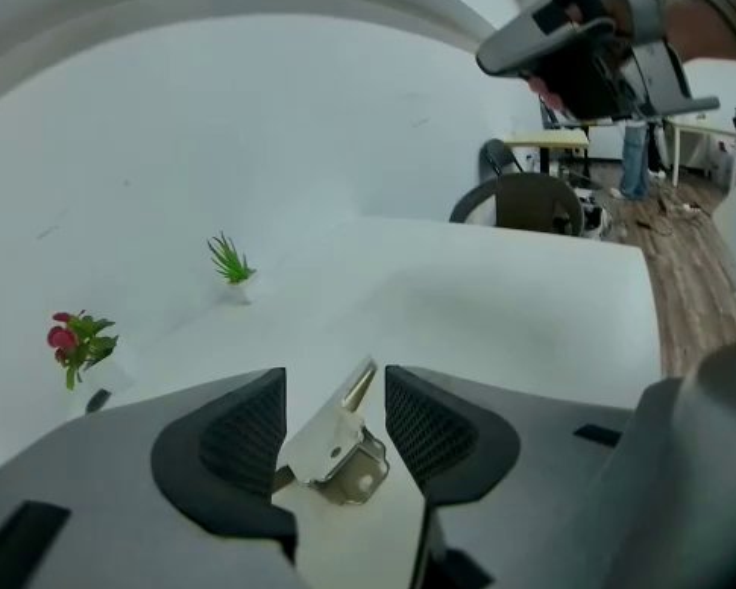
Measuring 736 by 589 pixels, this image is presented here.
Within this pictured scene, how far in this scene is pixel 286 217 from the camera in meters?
0.499

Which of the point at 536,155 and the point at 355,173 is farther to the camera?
the point at 536,155

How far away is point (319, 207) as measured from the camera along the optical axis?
21.88 inches

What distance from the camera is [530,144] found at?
119.9 centimetres

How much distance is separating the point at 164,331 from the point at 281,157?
1.537ft

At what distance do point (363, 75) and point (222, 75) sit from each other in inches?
17.06

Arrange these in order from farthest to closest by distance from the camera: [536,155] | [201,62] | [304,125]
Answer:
[536,155]
[304,125]
[201,62]

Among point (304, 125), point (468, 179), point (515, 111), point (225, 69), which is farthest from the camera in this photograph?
point (515, 111)

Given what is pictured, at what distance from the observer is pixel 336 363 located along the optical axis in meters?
0.260

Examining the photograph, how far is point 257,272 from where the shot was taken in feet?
1.301

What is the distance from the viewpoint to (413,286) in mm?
336

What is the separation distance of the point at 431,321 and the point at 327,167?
48.0cm

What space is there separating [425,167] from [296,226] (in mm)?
615

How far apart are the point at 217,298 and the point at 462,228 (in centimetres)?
53.0

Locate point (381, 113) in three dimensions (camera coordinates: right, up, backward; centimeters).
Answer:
(6.1, 57.7, -60.3)

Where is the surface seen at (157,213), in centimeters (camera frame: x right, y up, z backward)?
(-38.8, 14.0, -30.0)

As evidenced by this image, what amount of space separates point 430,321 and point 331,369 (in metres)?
0.128

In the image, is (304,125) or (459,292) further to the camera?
(304,125)

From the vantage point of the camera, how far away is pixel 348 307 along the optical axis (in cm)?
33.4

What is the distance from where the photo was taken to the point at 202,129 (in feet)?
0.997

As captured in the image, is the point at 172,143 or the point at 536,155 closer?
the point at 172,143

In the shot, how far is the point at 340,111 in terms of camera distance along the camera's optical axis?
1.659ft

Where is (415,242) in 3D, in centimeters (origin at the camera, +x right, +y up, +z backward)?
(9.3, 10.0, -43.9)
